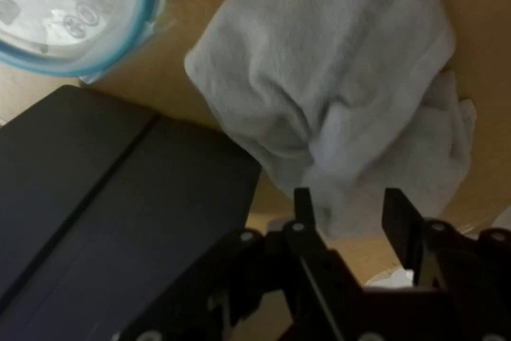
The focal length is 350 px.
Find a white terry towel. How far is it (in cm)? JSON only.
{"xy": [312, 71], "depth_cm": 20.8}
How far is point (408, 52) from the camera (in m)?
0.205
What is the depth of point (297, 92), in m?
0.212
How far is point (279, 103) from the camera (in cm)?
22.1
